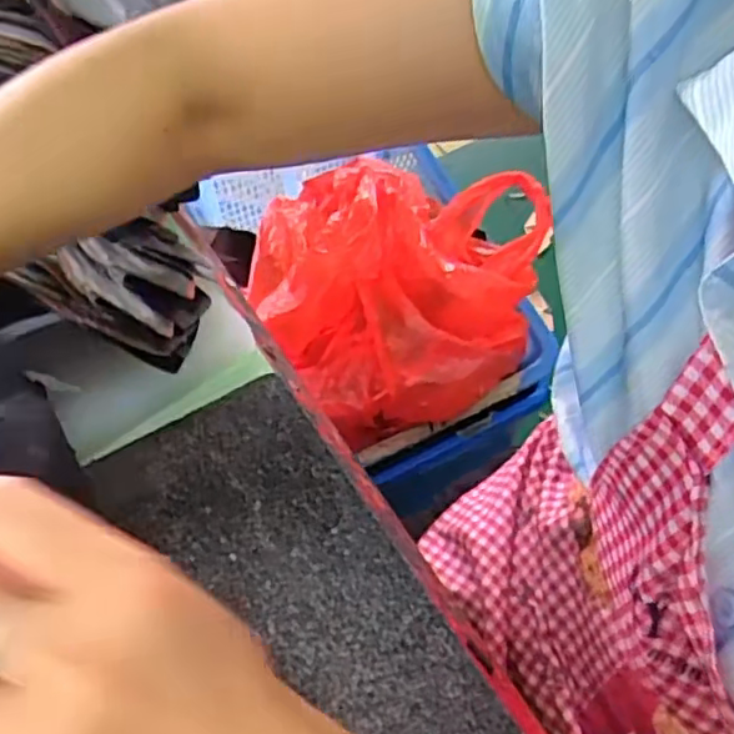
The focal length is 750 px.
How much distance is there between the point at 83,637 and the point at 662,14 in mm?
231

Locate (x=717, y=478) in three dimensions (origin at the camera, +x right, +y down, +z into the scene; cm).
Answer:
(12.1, 3.9, 26.1)

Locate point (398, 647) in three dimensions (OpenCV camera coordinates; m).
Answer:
(0.016, 0.139, 0.374)

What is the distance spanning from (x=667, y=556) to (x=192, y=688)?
0.19m

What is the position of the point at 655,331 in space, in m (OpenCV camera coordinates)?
(0.103, -0.013, 0.269)

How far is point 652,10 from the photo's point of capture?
8.79 inches

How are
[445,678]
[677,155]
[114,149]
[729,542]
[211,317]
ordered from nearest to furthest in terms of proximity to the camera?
[677,155]
[729,542]
[114,149]
[445,678]
[211,317]

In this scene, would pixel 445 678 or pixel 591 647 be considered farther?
pixel 591 647

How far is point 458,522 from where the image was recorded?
517 millimetres

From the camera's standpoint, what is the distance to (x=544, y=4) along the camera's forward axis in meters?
0.24

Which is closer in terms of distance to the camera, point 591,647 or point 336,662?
point 336,662

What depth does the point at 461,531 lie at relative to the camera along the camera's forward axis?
1.674 ft

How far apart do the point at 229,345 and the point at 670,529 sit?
319mm

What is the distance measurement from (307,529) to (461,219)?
1.338 ft

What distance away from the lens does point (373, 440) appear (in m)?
0.73

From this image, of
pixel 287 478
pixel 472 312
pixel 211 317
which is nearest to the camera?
pixel 287 478

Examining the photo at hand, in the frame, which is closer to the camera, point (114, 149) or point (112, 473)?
point (114, 149)

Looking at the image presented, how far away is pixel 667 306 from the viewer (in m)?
0.27

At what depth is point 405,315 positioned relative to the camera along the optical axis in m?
0.66

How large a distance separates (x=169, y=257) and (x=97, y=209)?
15.9 centimetres

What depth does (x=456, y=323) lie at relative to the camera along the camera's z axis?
0.73 m

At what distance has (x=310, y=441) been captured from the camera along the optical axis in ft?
1.45

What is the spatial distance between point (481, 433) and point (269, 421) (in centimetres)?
37.7
